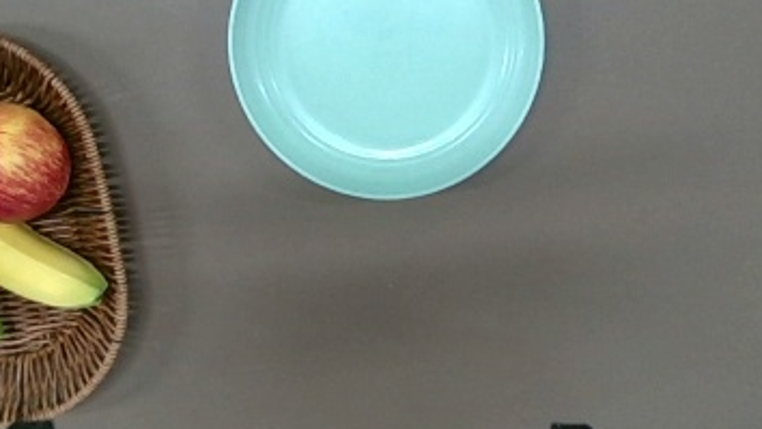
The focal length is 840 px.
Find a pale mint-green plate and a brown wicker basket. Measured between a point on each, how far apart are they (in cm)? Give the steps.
Pale mint-green plate: pixel (386, 14), depth ~ 53.8 cm
Brown wicker basket: pixel (52, 354), depth ~ 58.6 cm
Gap across the image ~ 33.0 cm
Depth gap = 58.6 - 53.8 = 4.8 cm
Total distance = sqrt(gap across the image**2 + depth gap**2) = sqrt(33.0**2 + 4.8**2) = 33.3 cm
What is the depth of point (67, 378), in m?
0.579
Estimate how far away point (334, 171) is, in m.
0.543
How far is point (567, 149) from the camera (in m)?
0.551
